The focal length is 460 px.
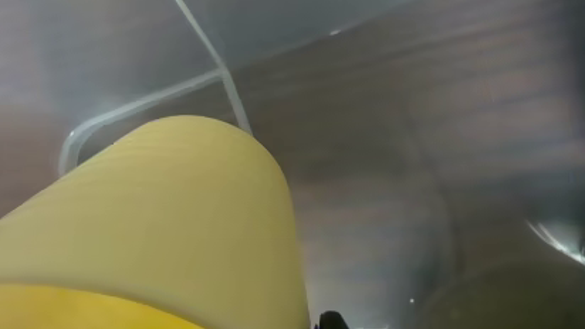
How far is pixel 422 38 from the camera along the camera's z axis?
0.166 m

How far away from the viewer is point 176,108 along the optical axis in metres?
0.178

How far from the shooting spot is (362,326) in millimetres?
167

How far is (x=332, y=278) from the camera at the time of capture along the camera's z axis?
169mm

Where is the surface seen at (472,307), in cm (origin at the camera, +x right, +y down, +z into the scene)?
(6.4, 5.1, 16.3)

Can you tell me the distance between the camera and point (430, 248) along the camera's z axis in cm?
16.5

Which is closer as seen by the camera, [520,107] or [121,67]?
[520,107]

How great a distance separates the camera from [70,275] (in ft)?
0.194

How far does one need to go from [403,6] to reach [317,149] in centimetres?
6.1

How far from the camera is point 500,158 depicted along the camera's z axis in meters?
0.162

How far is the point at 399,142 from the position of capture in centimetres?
16.7

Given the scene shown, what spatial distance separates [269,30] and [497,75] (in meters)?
0.084

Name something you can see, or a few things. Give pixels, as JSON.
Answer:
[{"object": "pale yellow cup", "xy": [125, 258]}]

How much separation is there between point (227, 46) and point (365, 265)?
0.097 meters

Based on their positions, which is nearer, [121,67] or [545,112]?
[545,112]

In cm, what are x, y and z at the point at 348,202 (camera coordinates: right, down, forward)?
(2.1, 1.4, 16.9)

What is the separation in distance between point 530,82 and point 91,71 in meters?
0.164
